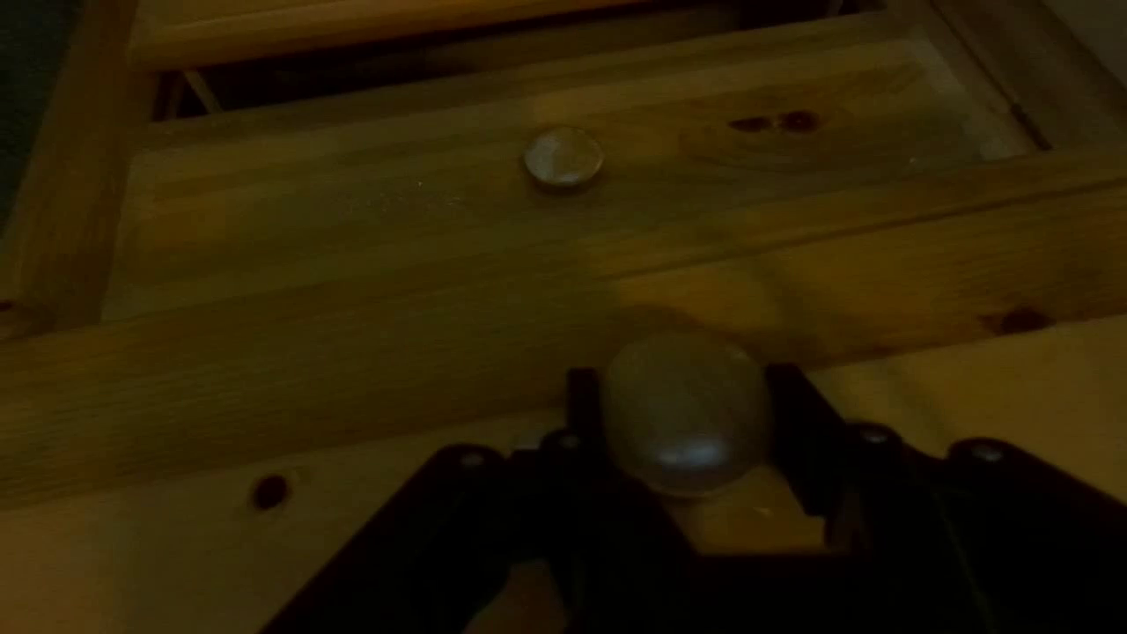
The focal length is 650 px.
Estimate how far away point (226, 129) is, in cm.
41.6
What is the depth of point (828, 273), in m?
0.201
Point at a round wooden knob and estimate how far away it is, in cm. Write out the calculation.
Pixel: (687, 401)
Opposite edges: (684, 333), (691, 496)
Size in pixels = √((691 − 684)² + (496 − 333)²) = 163 px
Real size ≈ 4.0 cm
Depth = focal length × real size ÷ size in pixels = 650 × 4.0 ÷ 163 = 16.0 cm
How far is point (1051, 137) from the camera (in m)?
0.401
